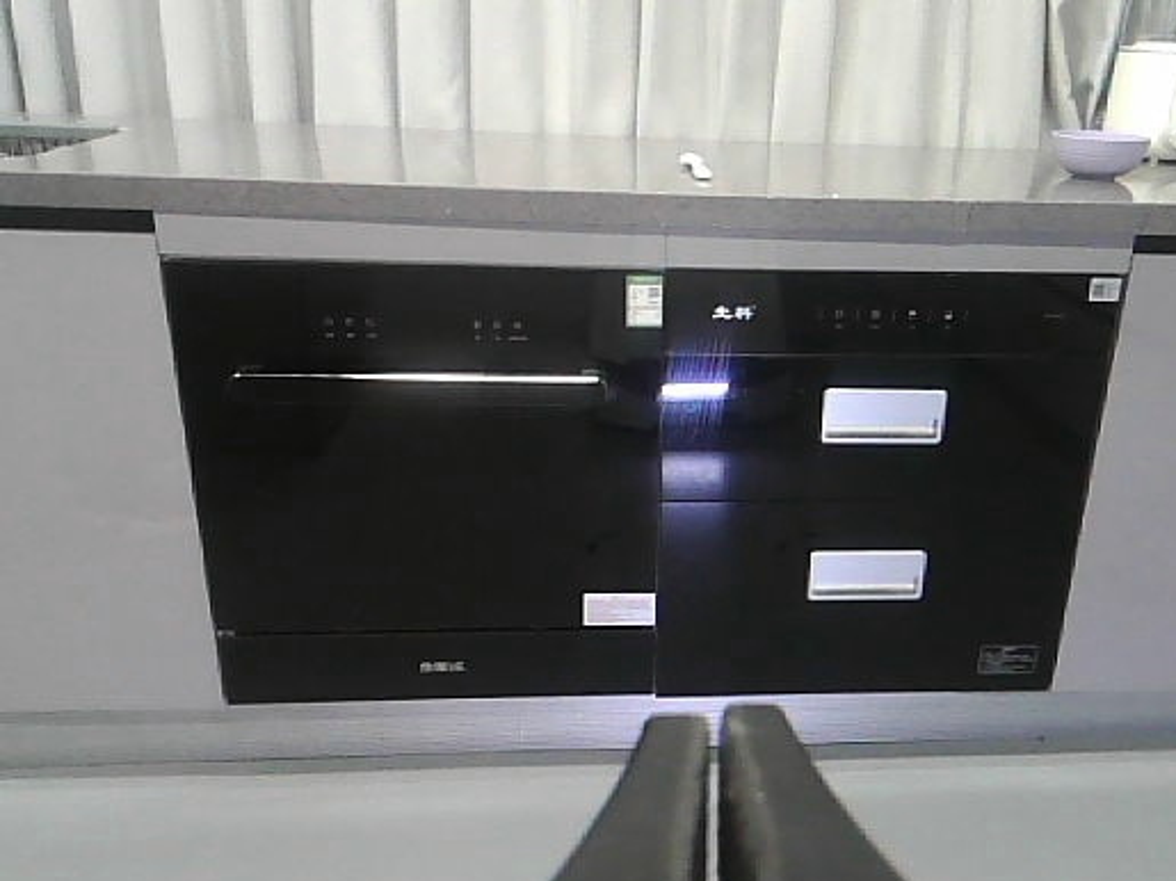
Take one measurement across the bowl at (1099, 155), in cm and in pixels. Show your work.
True size: about 10.8 cm
Opposite edges: (1058, 155), (1142, 155)
Size in the image = 1142 - 1058 = 84 px
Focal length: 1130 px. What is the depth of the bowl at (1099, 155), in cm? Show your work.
Distance = focal length * true size / size in the image = 1130 * 10.8 / 84 = 145.3 cm
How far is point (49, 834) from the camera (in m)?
1.461
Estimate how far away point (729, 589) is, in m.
1.571
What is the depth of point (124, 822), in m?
1.485
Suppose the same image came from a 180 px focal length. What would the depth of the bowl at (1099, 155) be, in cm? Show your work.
Distance = focal length * true size / size in the image = 180 * 10.8 / 84 = 23.1 cm
